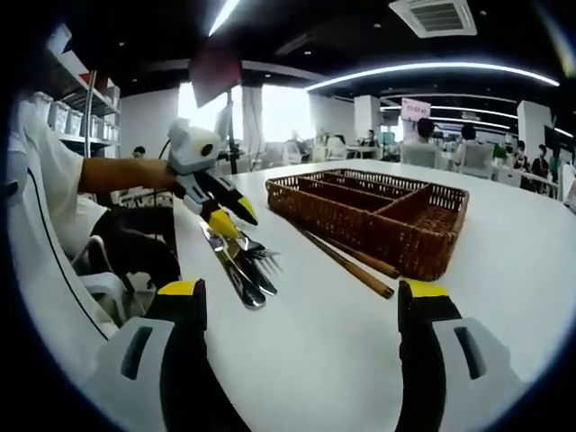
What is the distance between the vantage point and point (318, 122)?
5.341m

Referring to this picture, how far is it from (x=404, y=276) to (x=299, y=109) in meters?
5.468

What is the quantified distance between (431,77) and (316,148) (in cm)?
353.4

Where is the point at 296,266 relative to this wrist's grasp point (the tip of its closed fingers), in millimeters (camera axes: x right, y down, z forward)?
(-13, 17, 68)

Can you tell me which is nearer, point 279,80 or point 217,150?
point 217,150

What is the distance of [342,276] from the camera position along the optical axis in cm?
17.6

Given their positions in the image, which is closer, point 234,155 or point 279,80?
point 234,155

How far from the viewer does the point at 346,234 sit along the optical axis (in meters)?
0.230

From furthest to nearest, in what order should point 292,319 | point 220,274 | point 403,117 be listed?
point 403,117 > point 220,274 > point 292,319

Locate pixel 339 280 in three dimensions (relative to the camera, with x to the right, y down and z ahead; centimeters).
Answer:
(4.0, 7.9, 17.1)

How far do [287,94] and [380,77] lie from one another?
258.6 centimetres

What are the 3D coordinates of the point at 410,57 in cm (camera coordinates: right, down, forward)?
(224.7, -285.8, 248.6)

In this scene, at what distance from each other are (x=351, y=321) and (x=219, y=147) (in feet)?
0.952

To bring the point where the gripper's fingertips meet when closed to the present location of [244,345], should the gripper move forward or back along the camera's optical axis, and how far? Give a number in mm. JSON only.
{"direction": "back", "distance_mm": 26}

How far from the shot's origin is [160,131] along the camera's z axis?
3.328 meters

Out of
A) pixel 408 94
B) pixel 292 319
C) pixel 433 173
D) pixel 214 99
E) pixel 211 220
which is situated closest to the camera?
pixel 292 319

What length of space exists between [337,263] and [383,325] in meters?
0.094

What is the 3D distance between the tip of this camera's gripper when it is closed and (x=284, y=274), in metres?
0.064

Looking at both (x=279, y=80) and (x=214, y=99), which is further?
(x=279, y=80)

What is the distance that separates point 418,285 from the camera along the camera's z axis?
0.264 feet

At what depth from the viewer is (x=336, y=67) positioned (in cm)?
390.8

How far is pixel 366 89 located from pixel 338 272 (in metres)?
6.252

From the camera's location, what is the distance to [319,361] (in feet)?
0.293

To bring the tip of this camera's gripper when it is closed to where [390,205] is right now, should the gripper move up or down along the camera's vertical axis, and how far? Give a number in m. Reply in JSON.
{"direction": "up", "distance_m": 0.048}

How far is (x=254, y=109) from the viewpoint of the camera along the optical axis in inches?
170.14

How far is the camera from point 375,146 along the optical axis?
4.101 meters

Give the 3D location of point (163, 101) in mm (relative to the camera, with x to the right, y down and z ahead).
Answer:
(-3173, -2316, 3178)
